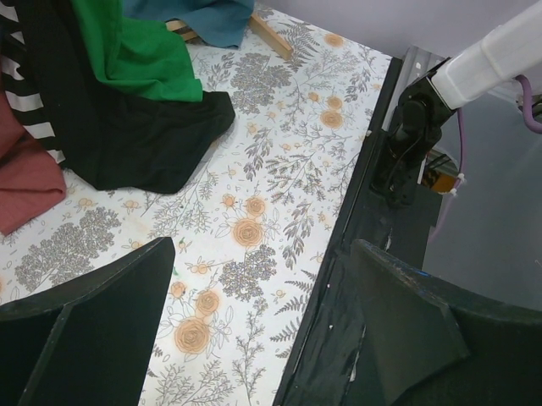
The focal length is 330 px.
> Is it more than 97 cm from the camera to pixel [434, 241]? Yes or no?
No
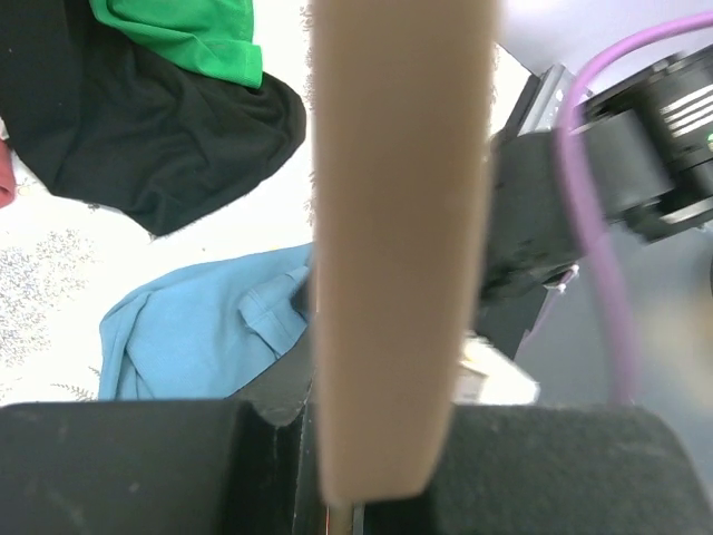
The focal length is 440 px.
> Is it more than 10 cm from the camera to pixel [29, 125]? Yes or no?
Yes
